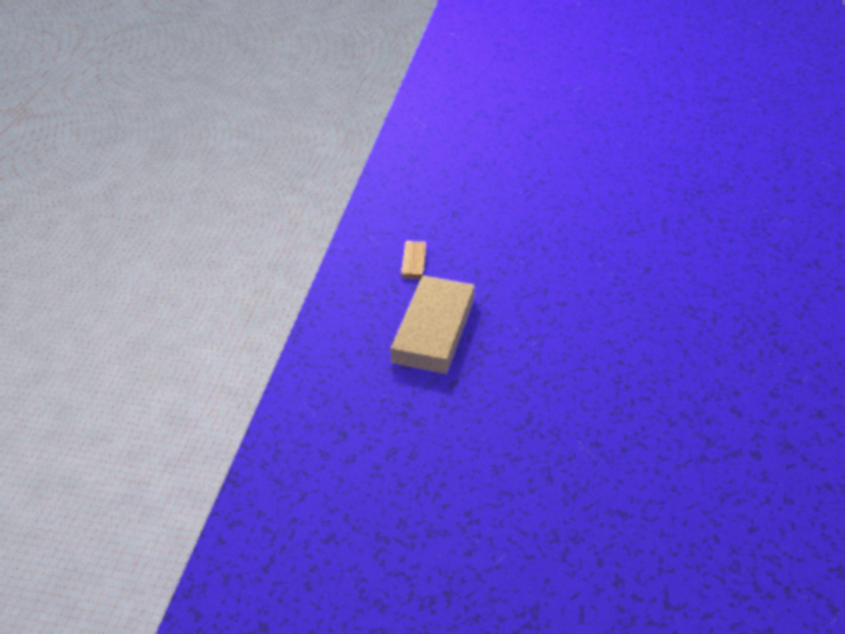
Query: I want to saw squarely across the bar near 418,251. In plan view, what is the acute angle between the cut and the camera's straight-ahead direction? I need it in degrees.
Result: 86 degrees
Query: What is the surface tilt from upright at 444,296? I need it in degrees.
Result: 90 degrees
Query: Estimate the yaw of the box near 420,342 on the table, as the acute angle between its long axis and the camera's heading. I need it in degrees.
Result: 16 degrees
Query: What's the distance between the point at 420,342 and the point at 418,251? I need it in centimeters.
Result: 18.4 cm
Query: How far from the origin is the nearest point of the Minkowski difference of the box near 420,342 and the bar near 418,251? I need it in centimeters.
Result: 2.1 cm
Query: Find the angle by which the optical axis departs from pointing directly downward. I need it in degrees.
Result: 48 degrees
